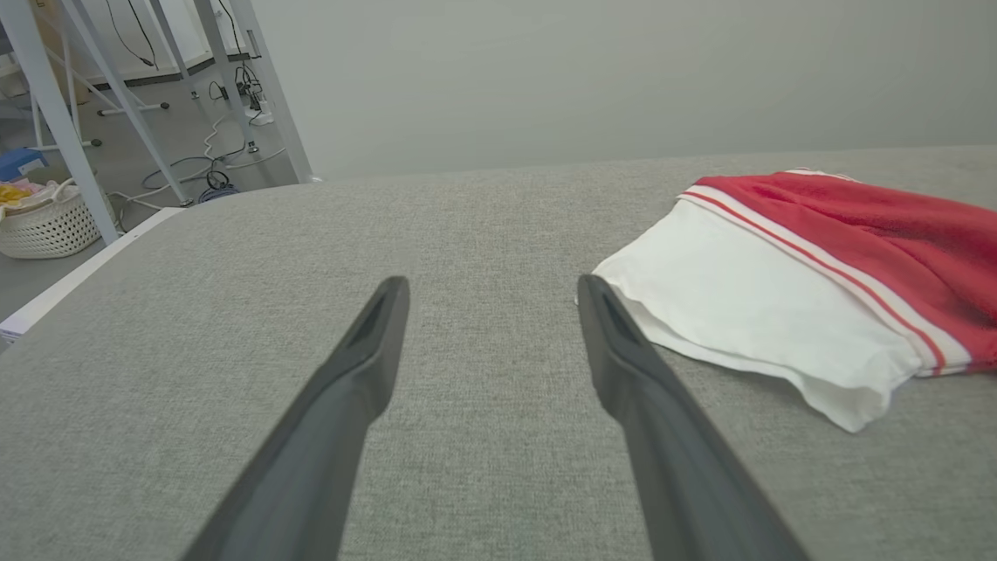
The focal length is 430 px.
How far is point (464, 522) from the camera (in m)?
0.145
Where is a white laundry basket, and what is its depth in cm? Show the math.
Position in the image: (38, 219)
Opposite edges: (24, 198), (54, 258)
Span in the image = sqrt((54 - 24)**2 + (258 - 198)**2) = 67 px
Physical span ~ 15.6 cm
Depth = focal length * physical span / span in the image = 430 * 15.6 / 67 = 100.1 cm
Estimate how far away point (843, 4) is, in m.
0.459
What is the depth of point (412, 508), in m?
0.150
